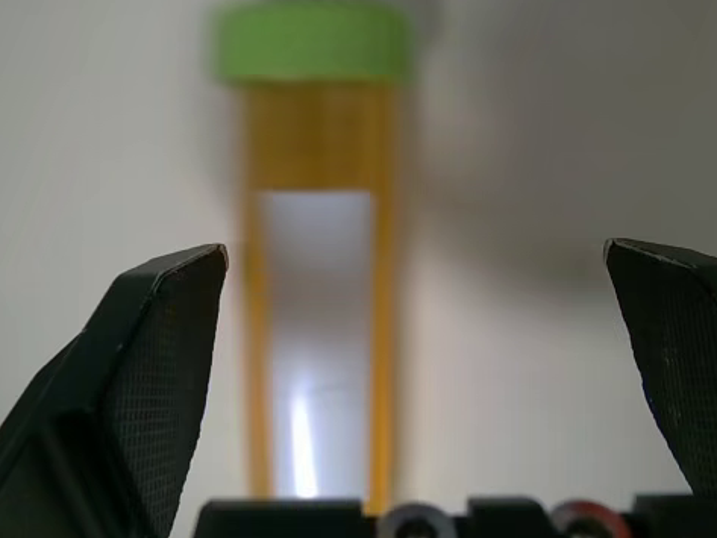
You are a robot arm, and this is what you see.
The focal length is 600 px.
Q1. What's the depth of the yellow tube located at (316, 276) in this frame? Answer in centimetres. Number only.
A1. 11.0

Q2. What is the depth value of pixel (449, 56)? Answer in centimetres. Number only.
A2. 11.8

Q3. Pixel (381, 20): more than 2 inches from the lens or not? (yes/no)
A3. yes

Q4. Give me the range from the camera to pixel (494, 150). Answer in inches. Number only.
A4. 4.7

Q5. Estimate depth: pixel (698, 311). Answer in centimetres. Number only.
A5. 7.7

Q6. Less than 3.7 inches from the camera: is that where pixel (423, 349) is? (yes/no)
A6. no

